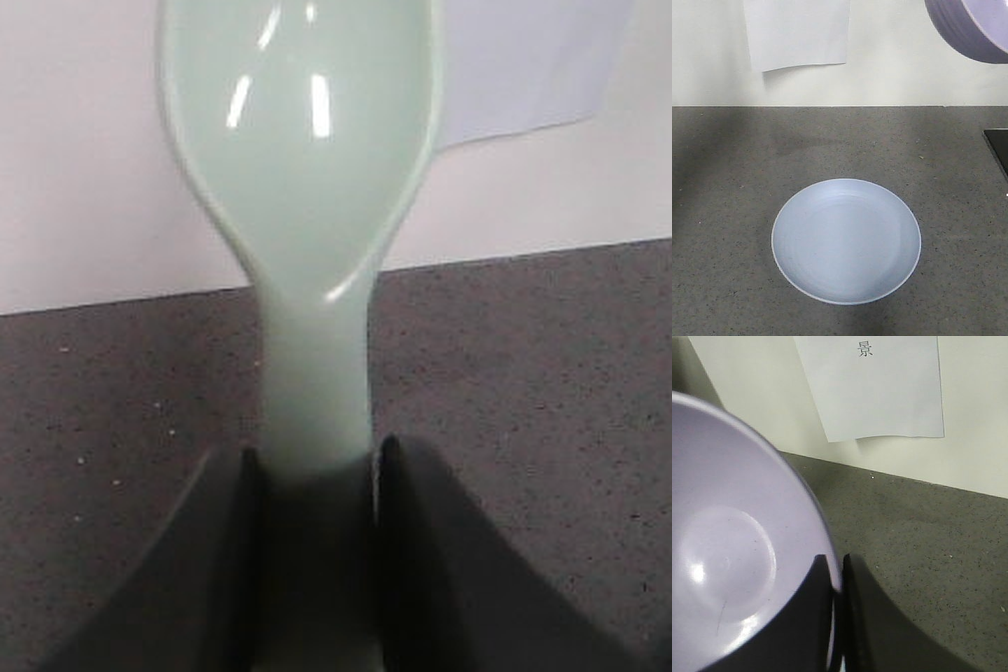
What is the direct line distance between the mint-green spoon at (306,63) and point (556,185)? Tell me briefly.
Straight-line distance, the mint-green spoon at (306,63) to point (556,185): 0.547 m.
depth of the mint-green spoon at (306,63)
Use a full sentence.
Along the camera's viewing axis, the mint-green spoon at (306,63) is 0.120 m out.
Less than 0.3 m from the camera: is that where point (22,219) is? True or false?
false
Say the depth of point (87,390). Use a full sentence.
Point (87,390) sits 0.587 m from the camera.
